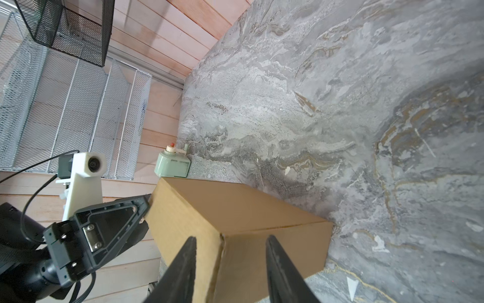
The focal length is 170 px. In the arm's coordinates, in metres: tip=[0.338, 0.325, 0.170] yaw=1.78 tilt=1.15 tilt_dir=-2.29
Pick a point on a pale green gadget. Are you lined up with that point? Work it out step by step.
Pale green gadget: at (173, 165)
Spot straight below the gripper: (342, 229)
Gap right in the image ≈ -0.378 m
Gap up in the image ≈ 0.139 m
Image right, in the arm's axes = (cos(yaw), sin(yaw)) = (cos(1.78), sin(1.78)) = (-0.208, 0.978)
Image up, in the arm's axes = (-sin(yaw), cos(yaw)) = (-0.978, -0.208)
Move = gap right × image right + gap up × image up = -0.378 × (-0.208, 0.978) + 0.139 × (-0.978, -0.208) = (-0.057, -0.399) m
Target = tip + move = (0.338, 0.325) + (-0.057, -0.399) = (0.281, -0.074) m
Distance to move = √((-0.057)² + (-0.399)²) = 0.403 m
Lined up (within 0.02 m)? 0.403 ≥ 0.02, so no
